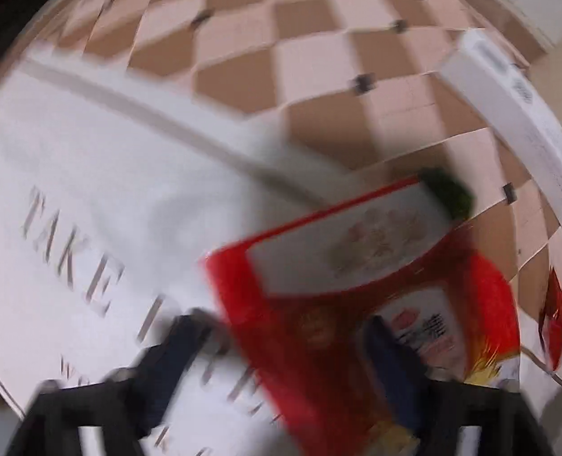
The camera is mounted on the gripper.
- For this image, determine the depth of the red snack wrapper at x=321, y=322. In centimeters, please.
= 10.0
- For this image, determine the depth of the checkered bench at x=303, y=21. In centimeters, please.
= 14.1
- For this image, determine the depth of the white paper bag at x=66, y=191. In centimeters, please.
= 11.7
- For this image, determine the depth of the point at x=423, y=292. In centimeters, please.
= 10.3
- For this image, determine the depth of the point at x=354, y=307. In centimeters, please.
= 10.2
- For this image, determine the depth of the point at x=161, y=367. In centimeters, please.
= 7.3
